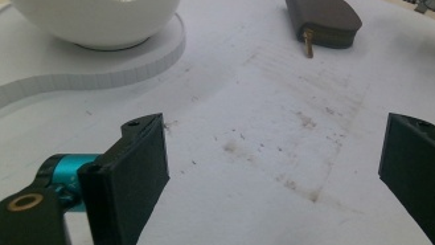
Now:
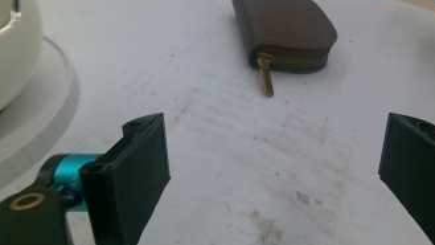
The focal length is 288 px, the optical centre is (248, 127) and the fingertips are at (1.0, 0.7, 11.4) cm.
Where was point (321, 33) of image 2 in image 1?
[350, 21]
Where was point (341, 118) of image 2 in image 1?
[360, 76]
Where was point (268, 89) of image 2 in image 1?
[309, 53]
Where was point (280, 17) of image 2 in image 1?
[321, 8]
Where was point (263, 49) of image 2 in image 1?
[308, 26]
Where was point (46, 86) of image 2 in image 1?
[171, 33]
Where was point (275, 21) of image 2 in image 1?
[317, 10]
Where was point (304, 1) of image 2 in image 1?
[338, 0]
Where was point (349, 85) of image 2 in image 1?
[368, 59]
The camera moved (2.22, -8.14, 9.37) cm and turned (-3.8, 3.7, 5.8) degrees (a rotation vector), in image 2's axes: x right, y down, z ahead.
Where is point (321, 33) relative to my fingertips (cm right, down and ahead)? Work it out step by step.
In image 1: (350, 21)
Lens distortion: small
Corrected for the turn = (350, 21) rotated by (3.8, -3.7, -5.8) degrees = (320, -8)
Parallax in y = -8 - 33 = -41 px
Pixels from centre = -8 - 127 = -135 px
Depth = (focal length · move down - pixels from centre · move ahead) / parallax = (288 · (-8.14) - (-135) · 9.37) / (-41) = (-2344.32 - (-1264.95)) / (-41) = -1079.37 / (-41) = 26.3 cm
Right of the camera = (x - centre x) · depth / focal length = (321 - 248) · 26.3 / 288 = 6.7 cm
Down from the camera = (y - centre y) · depth / focal length = (33 - 127) · 26.3 / 288 = -8.6 cm
From the fingertips = (right, down, depth) - fingertips = (6.7, -8.6, 26.3) - (1.0, 0.7, 11.4) = (5.7, -9.3, 14.9) cm
Between the fingers? no
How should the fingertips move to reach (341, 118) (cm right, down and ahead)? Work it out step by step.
In image 1: (360, 76)
Lens distortion: small
Corrected for the turn = (360, 76) rotated by (3.8, -3.7, -5.8) degrees = (334, 47)
Parallax in y = 47 - 118 = -71 px
Pixels from centre = 47 - 127 = -80 px
Depth = (focal length · move down - pixels from centre · move ahead) / parallax = (288 · (-8.14) - (-80) · 9.37) / (-71) = (-2344.32 - (-749.6)) / (-71) = -1594.72 / (-71) = 22.5 cm
Right of the camera = (x - centre x) · depth / focal length = (341 - 248) · 22.5 / 288 = 7.3 cm
Down from the camera = (y - centre y) · depth / focal length = (118 - 127) · 22.5 / 288 = -0.7 cm
From the fingertips = (right, down, depth) - fingertips = (7.3, -0.7, 22.5) - (1.0, 0.7, 11.4) = (6.3, -1.4, 11.1) cm
Between the fingers? no
